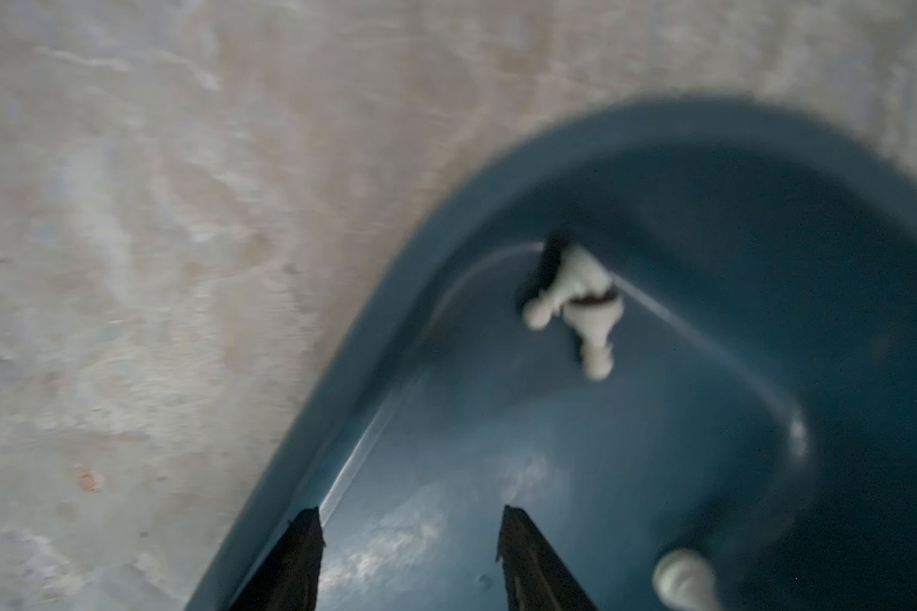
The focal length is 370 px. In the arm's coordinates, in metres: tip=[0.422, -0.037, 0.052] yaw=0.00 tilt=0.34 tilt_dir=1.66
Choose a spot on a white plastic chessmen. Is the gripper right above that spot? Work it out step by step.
White plastic chessmen: pixel (684, 577)
Where the gripper would land: (408, 459)
Offset right in the picture ≈ 0.097 m
Offset up in the picture ≈ -0.038 m
Picture right, in the arm's axes = (cos(yaw), sin(yaw)) = (cos(0.00), sin(0.00)) = (1.000, 0.000)
Picture up, in the arm's axes = (-sin(yaw), cos(yaw)) = (0.000, 1.000)
Move = offset right × picture right + offset up × picture up = 0.097 × (1.000, 0.000) + (-0.038) × (0.000, 1.000) = (0.097, -0.038) m
Target = tip + move = (0.422, -0.037) + (0.097, -0.038) = (0.519, -0.075) m
Length of the move = √(0.097² + (-0.038)²) = 0.104 m
Lined up (within 0.02 m)? 0.104 ≥ 0.02, so no
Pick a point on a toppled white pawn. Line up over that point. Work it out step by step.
Toppled white pawn: pixel (584, 280)
Where the gripper would land: (408, 459)
Offset right in the picture ≈ 0.055 m
Offset up in the picture ≈ 0.058 m
Picture right, in the arm's axes = (cos(yaw), sin(yaw)) = (cos(0.00), sin(0.00)) = (1.000, 0.000)
Picture up, in the arm's axes = (-sin(yaw), cos(yaw)) = (0.000, 1.000)
Move = offset right × picture right + offset up × picture up = 0.055 × (1.000, 0.000) + 0.058 × (0.000, 1.000) = (0.055, 0.058) m
Target = tip + move = (0.422, -0.037) + (0.055, 0.058) = (0.477, 0.021) m
Length of the move = √(0.055² + 0.058²) = 0.080 m
Lined up before moving (within 0.02 m)? 0.080 ≥ 0.02, so no
